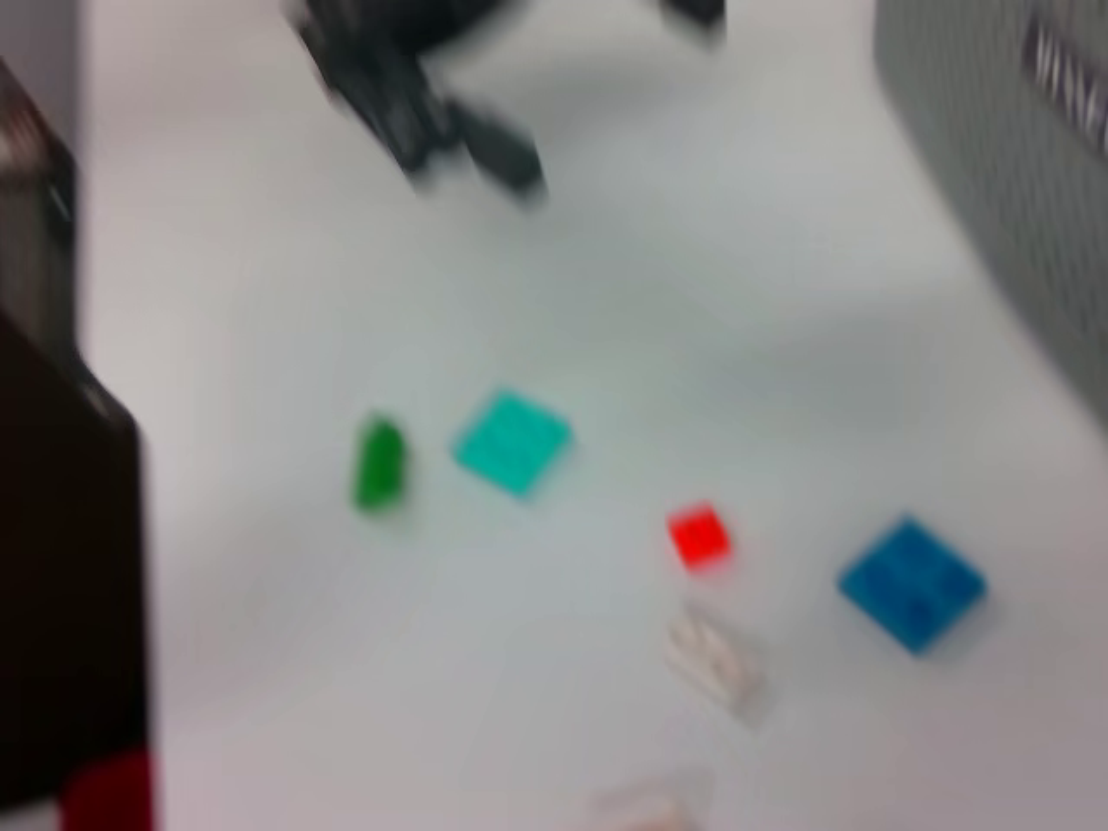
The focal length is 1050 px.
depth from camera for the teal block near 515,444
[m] 0.359 meters
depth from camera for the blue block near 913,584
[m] 0.312 meters
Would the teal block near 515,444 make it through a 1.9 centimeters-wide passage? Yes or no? no
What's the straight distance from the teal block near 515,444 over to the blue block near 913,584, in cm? 13.5 centimeters
